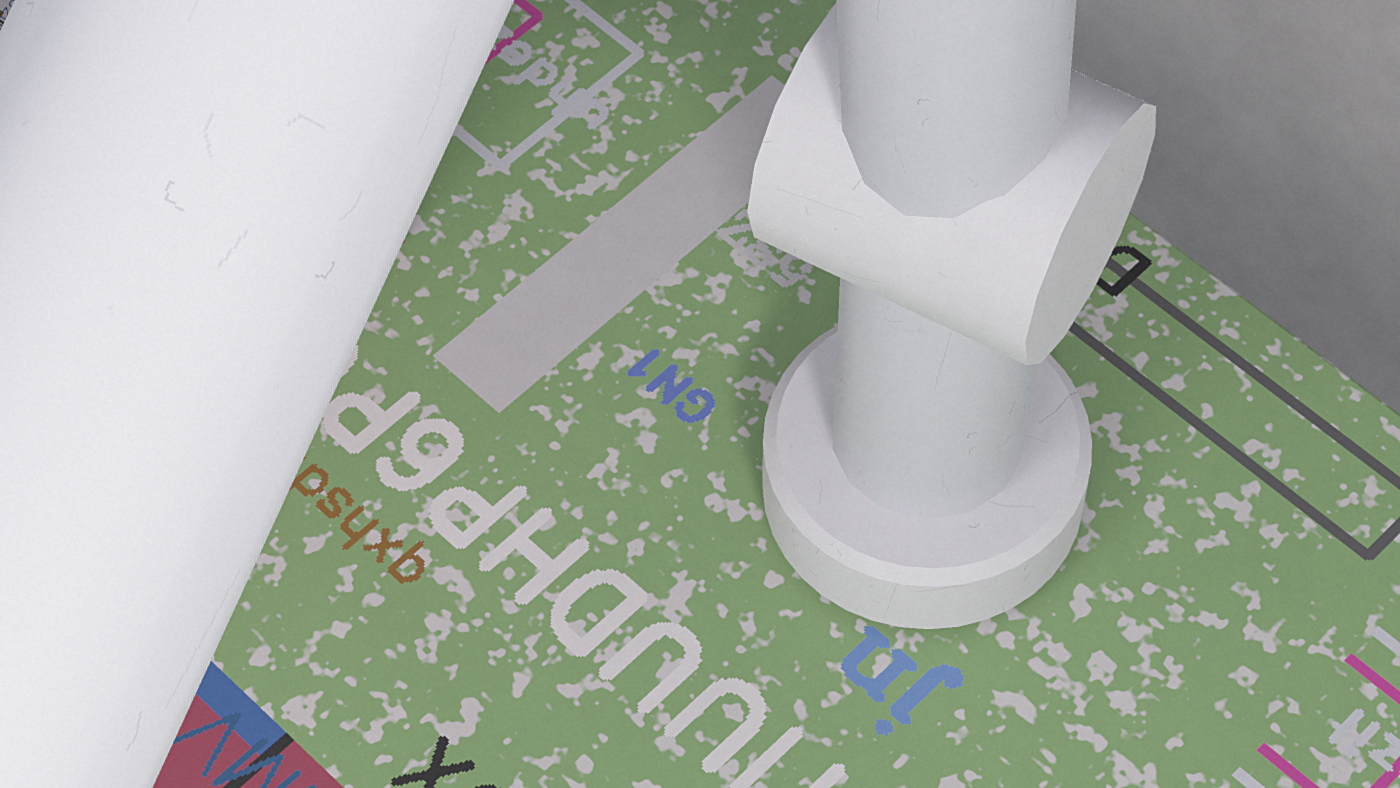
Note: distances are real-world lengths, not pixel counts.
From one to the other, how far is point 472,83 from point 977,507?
54.0 centimetres

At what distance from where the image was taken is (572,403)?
100.3 cm

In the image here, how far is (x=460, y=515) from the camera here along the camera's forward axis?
98.3 centimetres

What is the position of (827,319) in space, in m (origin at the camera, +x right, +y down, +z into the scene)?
(0.041, -0.024, 1.019)

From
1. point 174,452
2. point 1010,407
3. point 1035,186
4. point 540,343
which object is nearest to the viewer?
point 174,452

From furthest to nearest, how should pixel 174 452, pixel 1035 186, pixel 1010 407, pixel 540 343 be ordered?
pixel 540 343 > pixel 1010 407 > pixel 1035 186 > pixel 174 452

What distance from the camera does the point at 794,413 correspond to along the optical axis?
0.959 meters

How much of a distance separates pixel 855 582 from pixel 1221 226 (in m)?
0.753

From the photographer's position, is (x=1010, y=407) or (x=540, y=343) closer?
(x=1010, y=407)

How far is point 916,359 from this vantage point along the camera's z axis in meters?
0.868

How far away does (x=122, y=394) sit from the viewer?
0.384 m

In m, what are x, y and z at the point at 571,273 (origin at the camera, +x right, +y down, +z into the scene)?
(-0.042, -0.039, 1.029)

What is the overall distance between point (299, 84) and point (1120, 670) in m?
0.602

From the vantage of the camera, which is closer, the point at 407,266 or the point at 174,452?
the point at 174,452

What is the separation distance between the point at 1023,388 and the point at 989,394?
0.021 m

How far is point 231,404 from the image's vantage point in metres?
0.392

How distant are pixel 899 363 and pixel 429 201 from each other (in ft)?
0.760

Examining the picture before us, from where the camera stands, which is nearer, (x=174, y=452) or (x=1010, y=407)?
(x=174, y=452)

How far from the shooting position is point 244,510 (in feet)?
1.312

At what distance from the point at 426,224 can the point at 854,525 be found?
0.194m

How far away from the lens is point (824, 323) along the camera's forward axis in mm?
1018

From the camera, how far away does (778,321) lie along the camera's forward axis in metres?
1.018

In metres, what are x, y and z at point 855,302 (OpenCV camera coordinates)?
(0.043, -0.025, 0.867)
